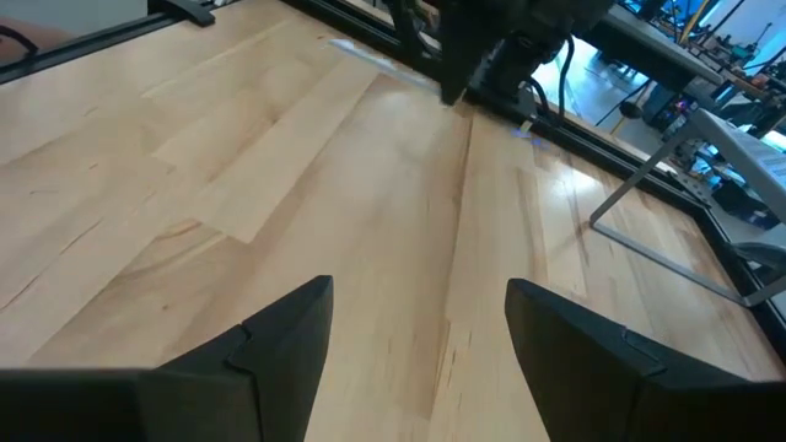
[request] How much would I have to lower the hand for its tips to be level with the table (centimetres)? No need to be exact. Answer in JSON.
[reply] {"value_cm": 13}
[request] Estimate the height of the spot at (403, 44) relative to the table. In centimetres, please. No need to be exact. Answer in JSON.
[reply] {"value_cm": 2}
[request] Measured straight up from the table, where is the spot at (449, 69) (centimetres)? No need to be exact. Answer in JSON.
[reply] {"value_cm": 10}
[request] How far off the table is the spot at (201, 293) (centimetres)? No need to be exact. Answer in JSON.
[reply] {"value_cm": 0}
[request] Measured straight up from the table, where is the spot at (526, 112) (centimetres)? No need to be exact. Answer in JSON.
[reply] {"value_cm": 2}
